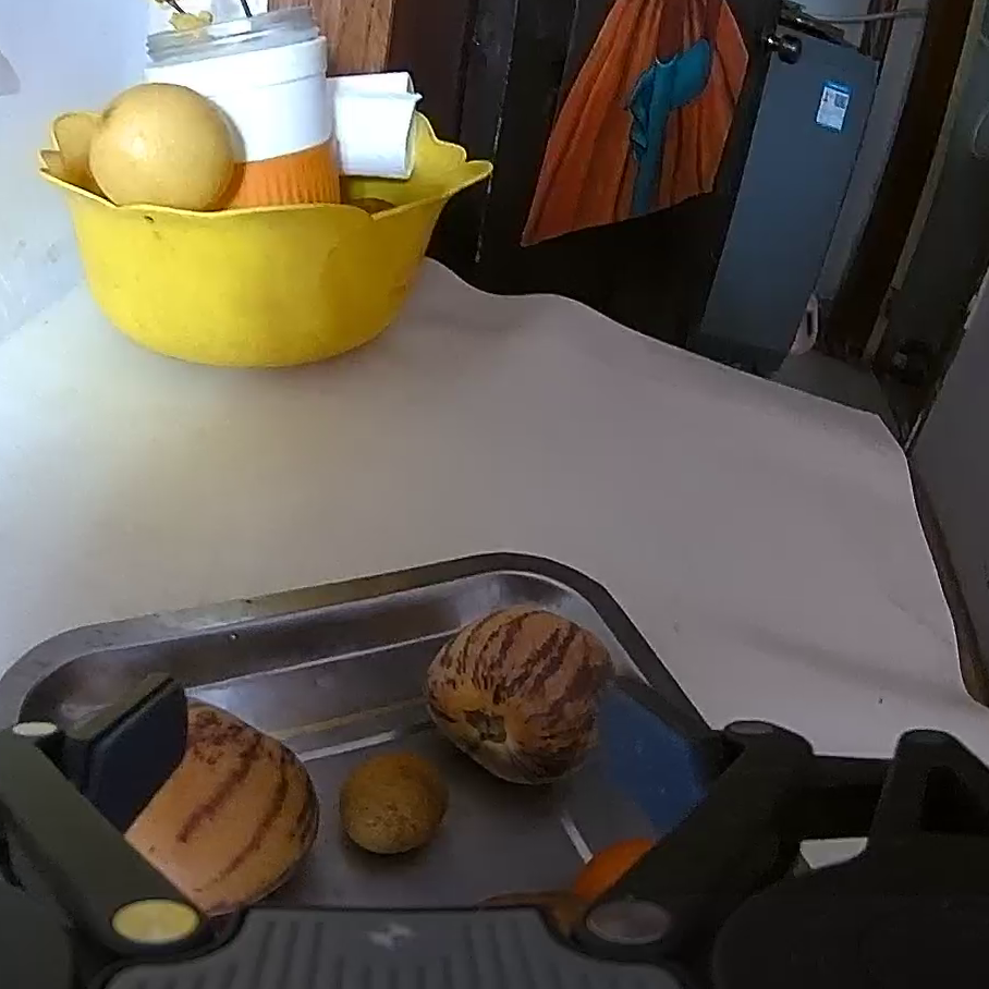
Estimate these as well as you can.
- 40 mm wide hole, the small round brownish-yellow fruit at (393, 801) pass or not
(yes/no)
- Yes.
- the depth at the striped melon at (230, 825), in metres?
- About 0.159 m.
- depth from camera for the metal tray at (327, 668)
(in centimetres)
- About 24.9 cm.
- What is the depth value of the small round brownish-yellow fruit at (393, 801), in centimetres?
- About 19.4 cm.
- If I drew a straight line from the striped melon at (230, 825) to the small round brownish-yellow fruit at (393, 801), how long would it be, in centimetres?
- About 5.0 cm.
